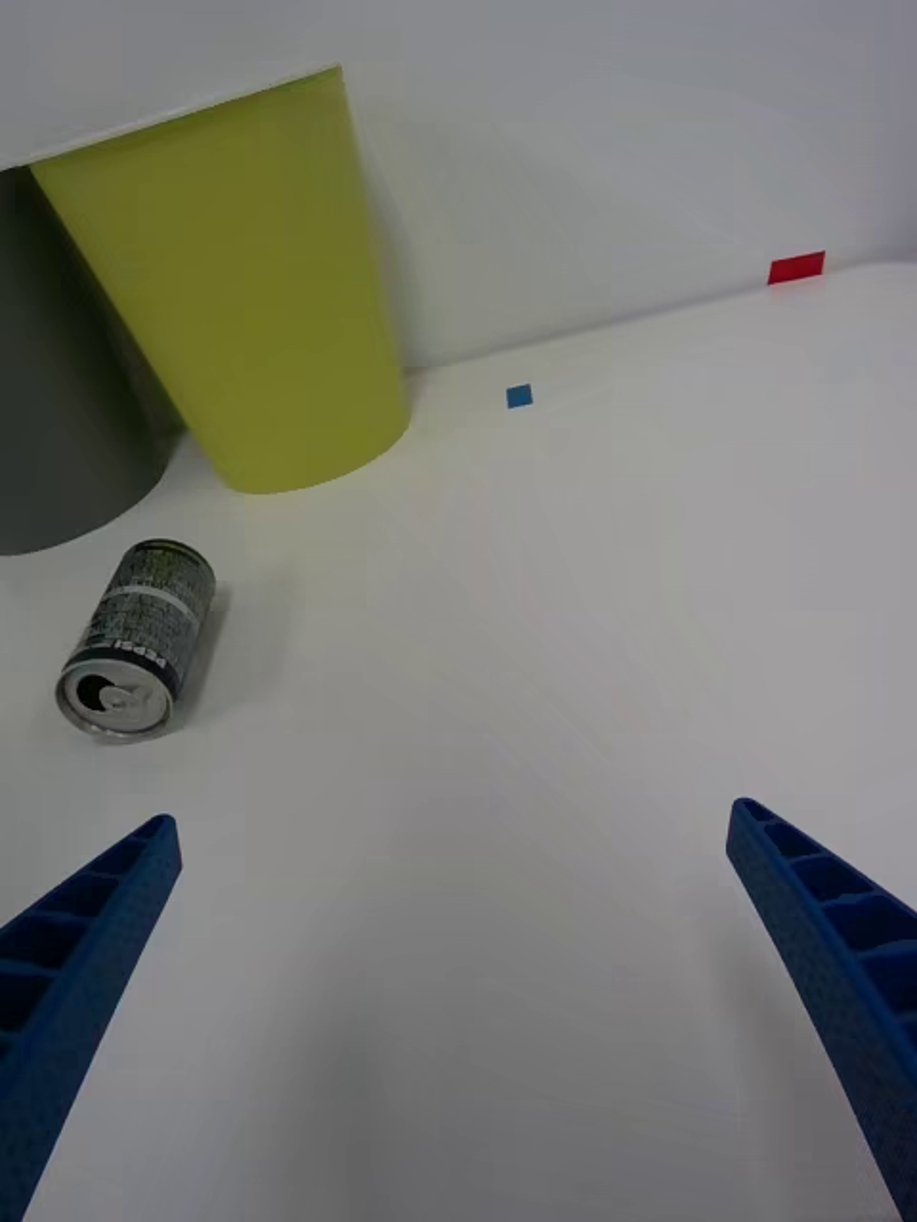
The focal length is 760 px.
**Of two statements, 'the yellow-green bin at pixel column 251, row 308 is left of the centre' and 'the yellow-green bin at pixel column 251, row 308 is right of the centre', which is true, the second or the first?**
the first

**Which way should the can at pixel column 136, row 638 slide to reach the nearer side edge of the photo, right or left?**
left

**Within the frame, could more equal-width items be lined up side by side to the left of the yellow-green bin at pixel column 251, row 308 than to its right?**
no

